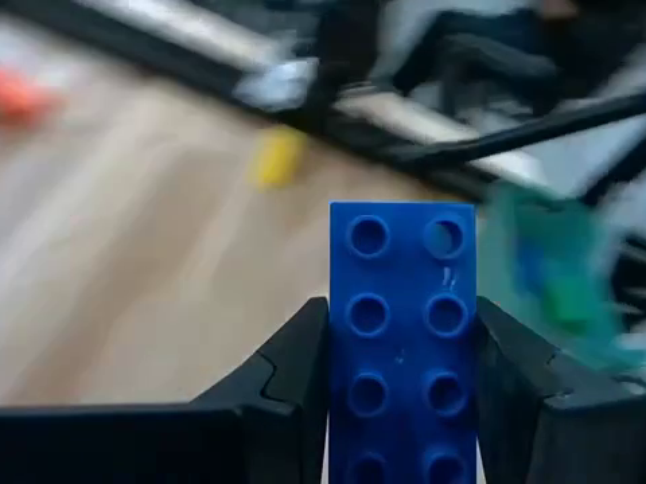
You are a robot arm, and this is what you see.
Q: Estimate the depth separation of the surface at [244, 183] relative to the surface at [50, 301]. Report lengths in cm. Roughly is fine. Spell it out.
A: fourteen centimetres
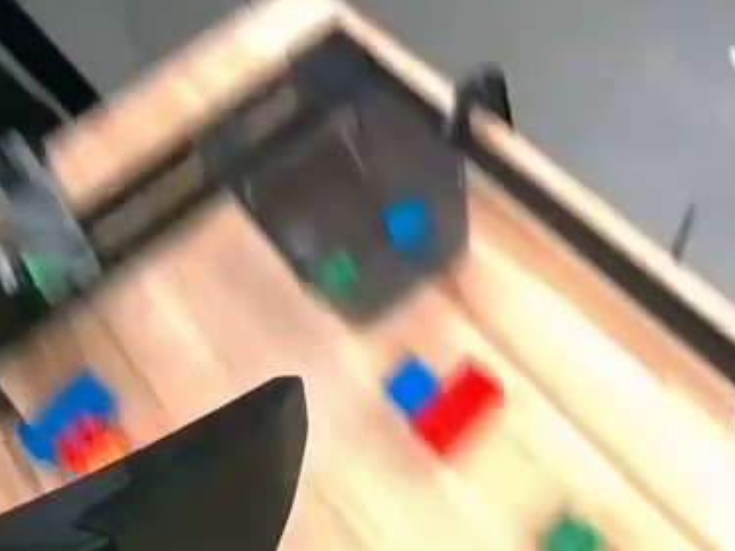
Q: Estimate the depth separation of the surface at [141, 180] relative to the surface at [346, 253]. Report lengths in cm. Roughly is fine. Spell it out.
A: nine centimetres
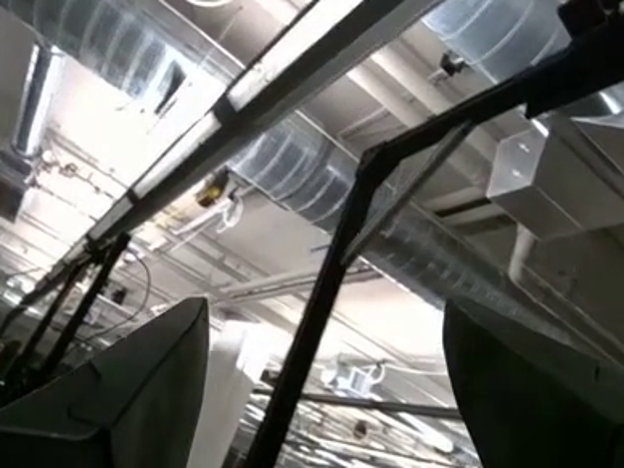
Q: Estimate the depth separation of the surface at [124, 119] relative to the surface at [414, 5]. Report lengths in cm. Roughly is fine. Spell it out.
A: two hundred ten centimetres
